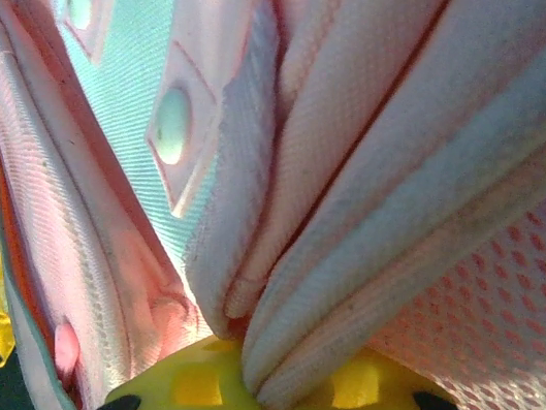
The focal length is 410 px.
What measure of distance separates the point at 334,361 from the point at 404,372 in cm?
1.3

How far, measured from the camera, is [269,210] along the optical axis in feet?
0.256

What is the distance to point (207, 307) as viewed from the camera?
3.33 inches

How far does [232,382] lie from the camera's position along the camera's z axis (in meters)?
0.070

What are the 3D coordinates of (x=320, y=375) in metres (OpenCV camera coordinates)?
(0.008, 0.030, 0.070)

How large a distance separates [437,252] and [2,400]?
2.877ft

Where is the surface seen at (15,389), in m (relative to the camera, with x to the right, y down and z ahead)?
(-0.460, 0.331, 0.717)

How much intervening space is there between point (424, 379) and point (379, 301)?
0.64 inches

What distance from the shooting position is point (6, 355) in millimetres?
510

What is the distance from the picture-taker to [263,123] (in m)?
0.077

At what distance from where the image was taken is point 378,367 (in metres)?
0.071

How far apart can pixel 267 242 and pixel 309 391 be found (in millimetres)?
27

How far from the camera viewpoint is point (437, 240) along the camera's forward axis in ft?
0.202

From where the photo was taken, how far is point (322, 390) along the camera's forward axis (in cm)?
6.9

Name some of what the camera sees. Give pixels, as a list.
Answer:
- student bag (372, 256)
